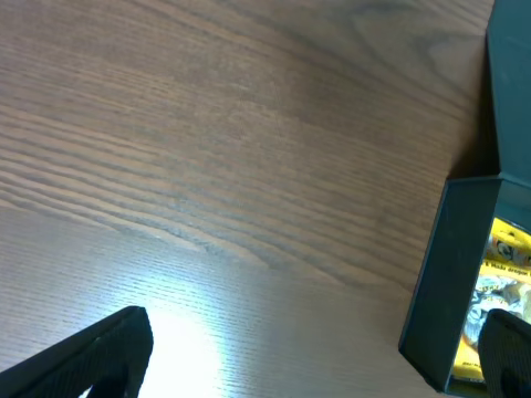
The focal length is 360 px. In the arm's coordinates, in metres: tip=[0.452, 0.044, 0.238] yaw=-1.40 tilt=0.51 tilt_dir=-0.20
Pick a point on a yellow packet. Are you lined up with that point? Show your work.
Yellow packet: at (517, 264)
Going straight down, the gripper lands at: (258, 238)
Gap right in the picture ≈ 0.250 m
Gap up in the picture ≈ -0.025 m
Picture right, in the arm's axes = (cos(yaw), sin(yaw)) = (cos(-1.40), sin(-1.40)) = (0.170, -0.985)
Picture up, in the arm's axes = (-sin(yaw), cos(yaw)) = (0.985, 0.170)
Move = gap right × picture right + gap up × picture up = 0.250 × (0.170, -0.985) + (-0.025) × (0.985, 0.170) = (0.018, -0.251) m
Target = tip + move = (0.452, 0.044) + (0.018, -0.251) = (0.470, -0.207) m
Distance to move = √(0.018² + (-0.251)²) = 0.252 m
Lined up (within 0.02 m)? 0.252 ≥ 0.02, so no
